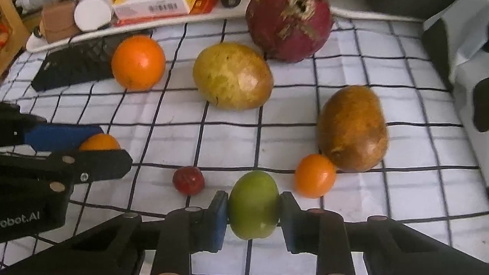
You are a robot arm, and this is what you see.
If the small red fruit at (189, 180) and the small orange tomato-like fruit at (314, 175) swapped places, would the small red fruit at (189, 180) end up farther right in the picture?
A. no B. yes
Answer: B. yes
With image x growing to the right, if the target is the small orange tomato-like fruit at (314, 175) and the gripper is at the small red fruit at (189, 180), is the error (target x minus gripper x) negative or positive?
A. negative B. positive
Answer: B. positive
